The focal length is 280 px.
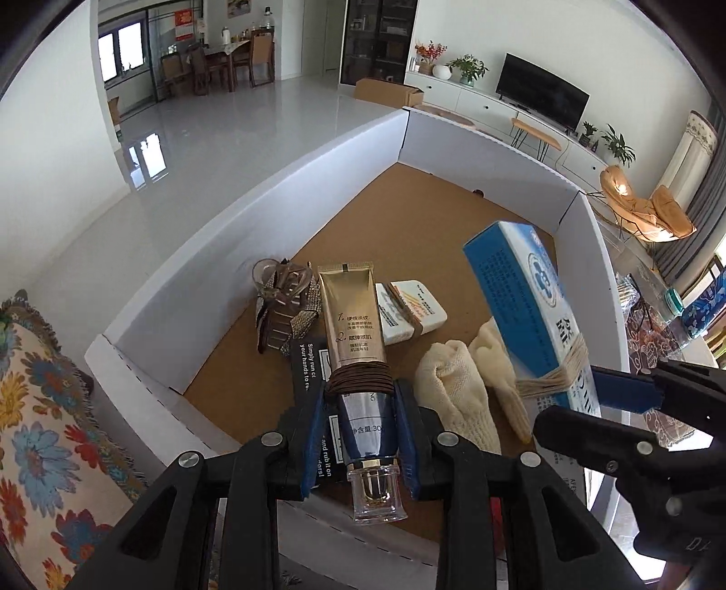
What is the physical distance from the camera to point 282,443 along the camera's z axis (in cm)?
7.1

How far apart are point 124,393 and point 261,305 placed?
0.394ft

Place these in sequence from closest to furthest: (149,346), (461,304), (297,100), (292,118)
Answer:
(149,346)
(461,304)
(292,118)
(297,100)

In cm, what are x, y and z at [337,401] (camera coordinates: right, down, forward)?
(-0.7, 3.2, 9.9)

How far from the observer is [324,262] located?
267 mm

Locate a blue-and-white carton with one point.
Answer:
[526,312]

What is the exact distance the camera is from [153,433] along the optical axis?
8.6 centimetres

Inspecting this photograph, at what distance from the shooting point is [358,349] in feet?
0.41

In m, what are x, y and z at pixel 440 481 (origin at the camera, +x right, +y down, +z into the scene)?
(0.021, 0.042, 0.059)

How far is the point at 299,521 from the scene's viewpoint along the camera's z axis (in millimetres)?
79

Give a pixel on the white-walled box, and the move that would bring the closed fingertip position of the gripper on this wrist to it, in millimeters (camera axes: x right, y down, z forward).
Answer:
[226,253], offset (-87, -76, 40)

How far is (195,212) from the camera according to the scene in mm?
1138

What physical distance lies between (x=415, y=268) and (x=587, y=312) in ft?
0.63

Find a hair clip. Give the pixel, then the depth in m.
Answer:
(284, 312), 0.197 m

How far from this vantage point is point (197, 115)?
2.04m

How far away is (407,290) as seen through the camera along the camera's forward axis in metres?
0.22

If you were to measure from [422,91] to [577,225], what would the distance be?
2811 millimetres

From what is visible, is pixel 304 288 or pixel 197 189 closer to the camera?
pixel 304 288

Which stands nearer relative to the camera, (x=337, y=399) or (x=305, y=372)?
(x=337, y=399)

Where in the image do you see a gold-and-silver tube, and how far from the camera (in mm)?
(352, 314), 139 mm

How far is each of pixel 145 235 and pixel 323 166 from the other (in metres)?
1.29
